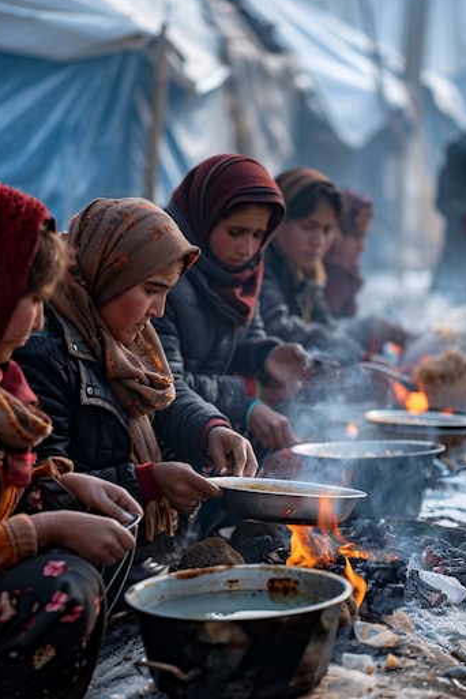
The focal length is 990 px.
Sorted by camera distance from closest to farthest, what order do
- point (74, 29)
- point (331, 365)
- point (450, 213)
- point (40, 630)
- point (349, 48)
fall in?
point (40, 630) → point (331, 365) → point (74, 29) → point (450, 213) → point (349, 48)

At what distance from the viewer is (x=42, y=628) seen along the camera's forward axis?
2.38 m

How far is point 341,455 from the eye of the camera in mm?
4268

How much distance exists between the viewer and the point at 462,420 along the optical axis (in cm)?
527

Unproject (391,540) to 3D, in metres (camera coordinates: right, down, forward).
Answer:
(0.64, 0.77, 3.99)

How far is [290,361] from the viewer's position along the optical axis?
507cm

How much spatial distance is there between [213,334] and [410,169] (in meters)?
14.8

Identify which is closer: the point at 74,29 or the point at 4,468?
the point at 4,468

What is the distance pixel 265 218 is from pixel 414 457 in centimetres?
138

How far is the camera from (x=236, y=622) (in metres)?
2.38

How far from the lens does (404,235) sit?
61.9 ft

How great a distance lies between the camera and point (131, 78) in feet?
29.8

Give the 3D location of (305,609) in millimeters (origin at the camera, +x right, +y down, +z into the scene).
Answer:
(178, 634, 2392)

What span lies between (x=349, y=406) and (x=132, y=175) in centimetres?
441

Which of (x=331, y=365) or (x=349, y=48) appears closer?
(x=331, y=365)

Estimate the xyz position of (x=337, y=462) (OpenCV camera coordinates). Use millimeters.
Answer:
(429, 465, 4053)

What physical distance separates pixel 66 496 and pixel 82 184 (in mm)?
6564

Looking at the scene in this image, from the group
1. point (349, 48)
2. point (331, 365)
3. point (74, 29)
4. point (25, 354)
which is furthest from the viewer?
point (349, 48)

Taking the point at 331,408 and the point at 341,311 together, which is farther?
the point at 341,311

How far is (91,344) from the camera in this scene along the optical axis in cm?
334

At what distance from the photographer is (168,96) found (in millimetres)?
9758

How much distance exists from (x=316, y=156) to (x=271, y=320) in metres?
9.81

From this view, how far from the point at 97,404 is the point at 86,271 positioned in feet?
1.51
